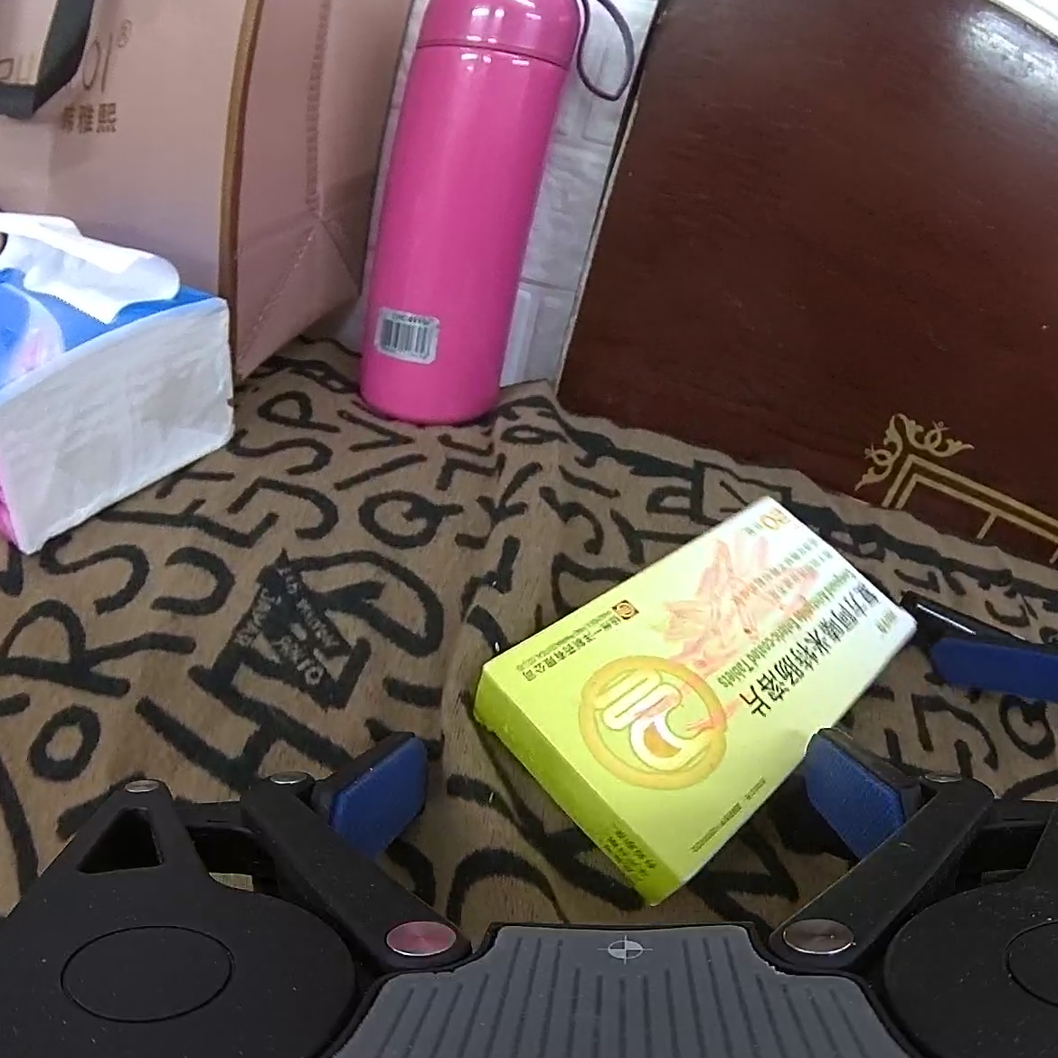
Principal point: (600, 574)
**Question:** Where would the tissue pack be in the camera's coordinate system (x right, y down, z forward)? Give x, y, z in centimetres.
**Answer:** -16.2, -5.5, 14.4

**Question:** Estimate the offset from the camera to the pink flask in centimetres, expressed along x right, y down, z forward.
**Answer:** -5.8, -14.8, 22.4

